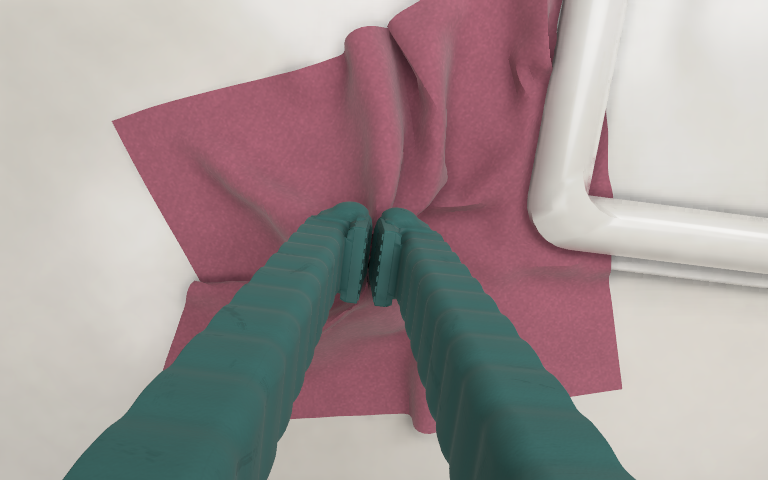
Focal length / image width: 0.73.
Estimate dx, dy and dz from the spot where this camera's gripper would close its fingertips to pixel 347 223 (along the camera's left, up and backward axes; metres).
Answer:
(0.011, 0.014, 0.020)

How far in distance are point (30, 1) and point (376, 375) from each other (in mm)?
320

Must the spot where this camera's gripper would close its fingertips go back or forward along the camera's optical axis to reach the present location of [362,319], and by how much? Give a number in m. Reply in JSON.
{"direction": "forward", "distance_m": 0.034}

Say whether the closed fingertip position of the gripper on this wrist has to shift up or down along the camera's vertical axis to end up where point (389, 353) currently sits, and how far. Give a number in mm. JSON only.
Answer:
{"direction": "down", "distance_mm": 72}

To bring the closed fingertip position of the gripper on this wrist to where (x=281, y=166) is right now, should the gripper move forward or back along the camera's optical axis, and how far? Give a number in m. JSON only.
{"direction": "forward", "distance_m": 0.052}

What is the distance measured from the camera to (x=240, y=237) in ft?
1.22

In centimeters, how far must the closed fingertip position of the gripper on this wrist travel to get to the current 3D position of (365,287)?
2.0

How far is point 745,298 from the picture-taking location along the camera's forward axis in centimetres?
39.0

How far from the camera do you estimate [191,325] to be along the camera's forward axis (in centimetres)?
38.4

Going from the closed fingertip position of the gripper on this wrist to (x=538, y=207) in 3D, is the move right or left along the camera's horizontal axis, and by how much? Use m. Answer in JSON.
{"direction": "right", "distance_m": 0.103}

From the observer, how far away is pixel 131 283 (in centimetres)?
37.8

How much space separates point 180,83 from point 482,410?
0.30m

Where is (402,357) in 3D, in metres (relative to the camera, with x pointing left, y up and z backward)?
(-0.013, -0.081, -0.388)

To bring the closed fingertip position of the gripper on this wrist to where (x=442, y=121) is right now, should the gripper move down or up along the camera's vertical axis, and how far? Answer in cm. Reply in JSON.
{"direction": "up", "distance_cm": 7.5}

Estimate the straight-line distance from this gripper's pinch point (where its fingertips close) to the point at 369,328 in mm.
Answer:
73

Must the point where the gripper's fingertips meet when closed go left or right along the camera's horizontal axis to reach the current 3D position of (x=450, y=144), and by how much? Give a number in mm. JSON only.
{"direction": "right", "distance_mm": 50}

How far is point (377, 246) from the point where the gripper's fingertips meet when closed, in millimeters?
17

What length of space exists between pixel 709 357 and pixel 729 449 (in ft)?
0.25

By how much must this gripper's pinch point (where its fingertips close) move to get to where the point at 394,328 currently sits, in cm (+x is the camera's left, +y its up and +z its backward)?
(-1.4, -5.0, -5.8)

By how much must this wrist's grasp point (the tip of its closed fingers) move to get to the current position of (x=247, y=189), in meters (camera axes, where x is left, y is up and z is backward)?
(0.076, 0.037, -0.042)
